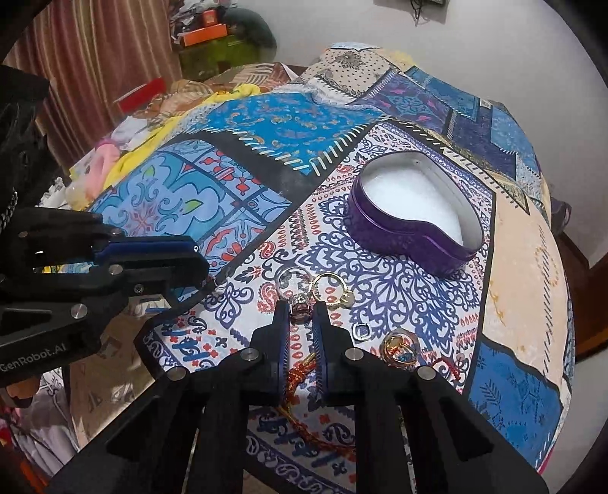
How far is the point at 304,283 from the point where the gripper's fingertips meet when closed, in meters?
0.019

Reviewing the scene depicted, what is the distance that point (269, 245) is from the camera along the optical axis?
6.36 inches

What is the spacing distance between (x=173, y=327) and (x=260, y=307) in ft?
0.173

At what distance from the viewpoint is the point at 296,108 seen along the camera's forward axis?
0.271 metres

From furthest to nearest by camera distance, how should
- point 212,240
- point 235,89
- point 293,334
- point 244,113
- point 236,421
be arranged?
point 235,89 > point 244,113 > point 212,240 > point 293,334 > point 236,421

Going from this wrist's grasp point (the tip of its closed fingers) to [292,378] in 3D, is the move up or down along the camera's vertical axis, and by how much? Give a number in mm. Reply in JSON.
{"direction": "down", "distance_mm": 25}

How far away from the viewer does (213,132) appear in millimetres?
227

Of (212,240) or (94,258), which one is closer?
(94,258)

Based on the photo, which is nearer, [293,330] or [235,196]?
[293,330]

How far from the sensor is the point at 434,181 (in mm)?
168

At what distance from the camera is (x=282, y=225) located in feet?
0.567

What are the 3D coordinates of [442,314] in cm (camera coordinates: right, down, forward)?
(9.2, 3.9, 12.3)

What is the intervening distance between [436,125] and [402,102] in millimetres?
109

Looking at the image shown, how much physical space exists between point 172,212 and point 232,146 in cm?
8.8

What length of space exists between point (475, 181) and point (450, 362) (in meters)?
0.220

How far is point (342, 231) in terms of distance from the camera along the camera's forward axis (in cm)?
15.5

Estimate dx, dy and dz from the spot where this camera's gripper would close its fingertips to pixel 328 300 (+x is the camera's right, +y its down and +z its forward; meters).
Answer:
(0.017, -0.009, 0.001)

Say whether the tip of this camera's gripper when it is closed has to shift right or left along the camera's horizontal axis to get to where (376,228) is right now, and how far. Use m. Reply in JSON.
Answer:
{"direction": "right", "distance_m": 0.046}

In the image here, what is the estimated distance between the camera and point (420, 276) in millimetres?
141

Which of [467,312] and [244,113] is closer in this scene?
[467,312]

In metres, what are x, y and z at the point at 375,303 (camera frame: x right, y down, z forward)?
(0.046, 0.030, 0.128)

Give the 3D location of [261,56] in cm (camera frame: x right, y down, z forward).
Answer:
(-26.5, -149.7, 132.3)

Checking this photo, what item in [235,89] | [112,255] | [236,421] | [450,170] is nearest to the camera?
[236,421]

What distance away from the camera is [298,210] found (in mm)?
180

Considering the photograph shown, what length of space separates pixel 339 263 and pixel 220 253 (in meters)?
0.080

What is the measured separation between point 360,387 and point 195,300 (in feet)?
0.357

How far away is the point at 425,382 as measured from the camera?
0.192 ft
